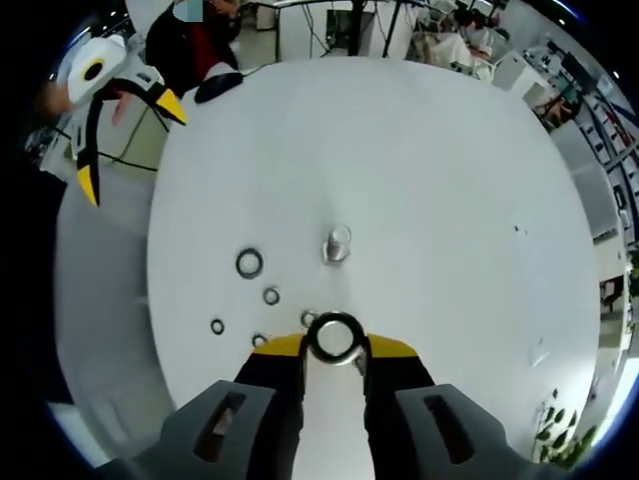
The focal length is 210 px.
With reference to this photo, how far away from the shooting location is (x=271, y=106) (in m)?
0.297

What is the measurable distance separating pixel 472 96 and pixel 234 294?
672mm

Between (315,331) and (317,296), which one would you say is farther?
(317,296)

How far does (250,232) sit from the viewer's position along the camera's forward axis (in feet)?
0.784

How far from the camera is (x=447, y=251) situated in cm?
23.9

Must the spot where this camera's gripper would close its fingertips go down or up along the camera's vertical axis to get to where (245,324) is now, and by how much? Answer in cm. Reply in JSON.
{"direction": "down", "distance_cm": 2.7}

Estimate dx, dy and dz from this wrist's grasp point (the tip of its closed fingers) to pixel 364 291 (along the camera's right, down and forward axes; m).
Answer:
(0.038, -0.010, 0.100)

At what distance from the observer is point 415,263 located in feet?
0.769

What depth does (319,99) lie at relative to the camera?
0.995 ft

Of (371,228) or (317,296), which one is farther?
(371,228)

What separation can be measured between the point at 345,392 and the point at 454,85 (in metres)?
0.676

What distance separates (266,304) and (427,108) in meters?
0.428

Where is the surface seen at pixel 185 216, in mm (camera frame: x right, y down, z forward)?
(-194, -38, 243)

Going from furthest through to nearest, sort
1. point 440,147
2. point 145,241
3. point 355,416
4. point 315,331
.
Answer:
point 440,147, point 145,241, point 355,416, point 315,331

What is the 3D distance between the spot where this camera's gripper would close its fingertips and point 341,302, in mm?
97

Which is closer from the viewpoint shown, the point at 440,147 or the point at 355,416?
the point at 355,416

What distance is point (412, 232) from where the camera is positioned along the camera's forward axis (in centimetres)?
24.4

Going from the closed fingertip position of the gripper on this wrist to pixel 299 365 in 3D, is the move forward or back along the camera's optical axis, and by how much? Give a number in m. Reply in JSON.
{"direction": "back", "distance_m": 0.052}

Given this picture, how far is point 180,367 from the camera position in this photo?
7.50 inches

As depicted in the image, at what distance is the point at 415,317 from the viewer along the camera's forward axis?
0.218 meters

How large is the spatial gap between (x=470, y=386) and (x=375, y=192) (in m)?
0.301

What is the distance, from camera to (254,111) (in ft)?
0.964

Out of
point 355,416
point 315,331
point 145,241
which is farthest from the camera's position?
point 145,241

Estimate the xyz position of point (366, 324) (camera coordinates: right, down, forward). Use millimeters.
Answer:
(44, 87, 215)

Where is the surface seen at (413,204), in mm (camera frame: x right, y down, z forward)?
(112, -51, 254)

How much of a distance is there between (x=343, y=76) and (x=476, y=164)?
304 mm

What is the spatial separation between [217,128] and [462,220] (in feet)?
1.343
